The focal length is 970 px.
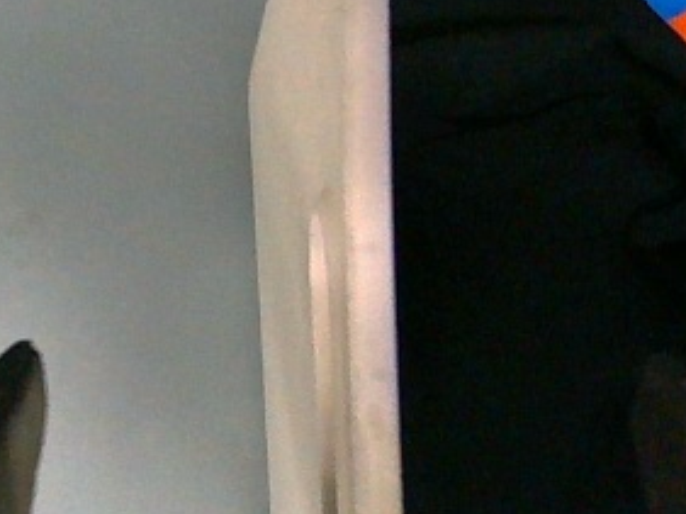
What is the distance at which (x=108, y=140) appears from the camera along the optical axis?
0.287 metres

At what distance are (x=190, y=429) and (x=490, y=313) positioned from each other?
0.098 metres

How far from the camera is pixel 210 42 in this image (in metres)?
0.291

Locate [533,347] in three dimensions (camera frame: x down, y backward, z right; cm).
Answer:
(2.3, -26.0, 4.9)

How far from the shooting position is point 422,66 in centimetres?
25.9

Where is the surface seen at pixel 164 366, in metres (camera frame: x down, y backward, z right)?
(0.033, -0.291, -0.054)

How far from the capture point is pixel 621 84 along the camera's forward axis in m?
0.264

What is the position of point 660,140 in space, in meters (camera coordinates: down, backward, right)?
(-0.032, -0.268, 0.084)

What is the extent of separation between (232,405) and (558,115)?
126mm

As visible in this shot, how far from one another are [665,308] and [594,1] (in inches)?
3.30

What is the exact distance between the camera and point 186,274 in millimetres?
291

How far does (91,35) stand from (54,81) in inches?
0.70

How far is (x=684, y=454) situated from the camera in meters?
0.097

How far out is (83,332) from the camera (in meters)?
0.286

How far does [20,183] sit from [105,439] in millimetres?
80

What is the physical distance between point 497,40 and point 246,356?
118mm

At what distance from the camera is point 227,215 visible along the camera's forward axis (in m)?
0.293

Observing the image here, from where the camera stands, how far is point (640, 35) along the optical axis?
26.1 cm
